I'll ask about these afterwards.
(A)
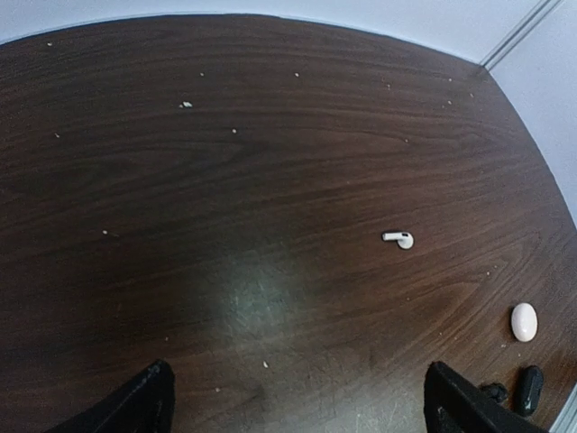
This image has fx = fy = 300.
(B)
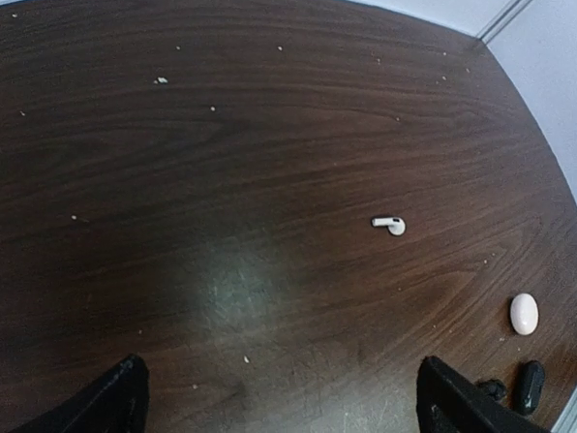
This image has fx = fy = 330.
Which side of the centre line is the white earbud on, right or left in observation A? right
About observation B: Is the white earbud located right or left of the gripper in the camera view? right
